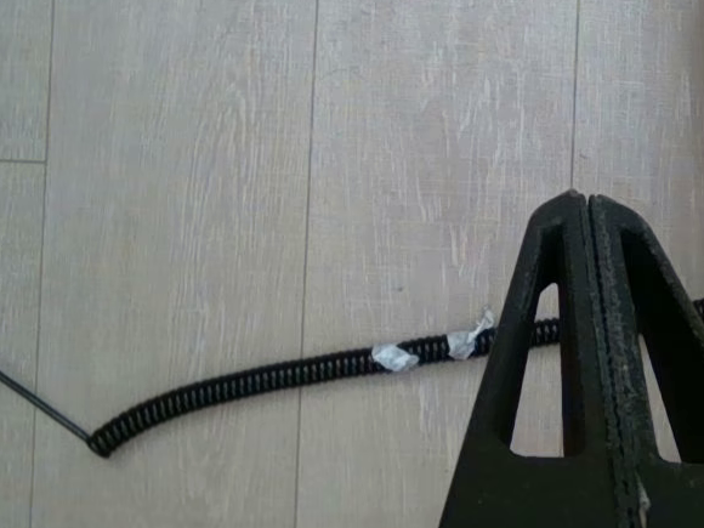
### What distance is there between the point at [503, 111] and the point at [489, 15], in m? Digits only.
0.077

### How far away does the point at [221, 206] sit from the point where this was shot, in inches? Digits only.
26.0

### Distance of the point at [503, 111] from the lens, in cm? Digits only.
62.0

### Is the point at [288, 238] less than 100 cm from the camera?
yes

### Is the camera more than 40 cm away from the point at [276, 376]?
yes

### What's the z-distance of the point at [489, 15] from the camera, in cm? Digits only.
61.9

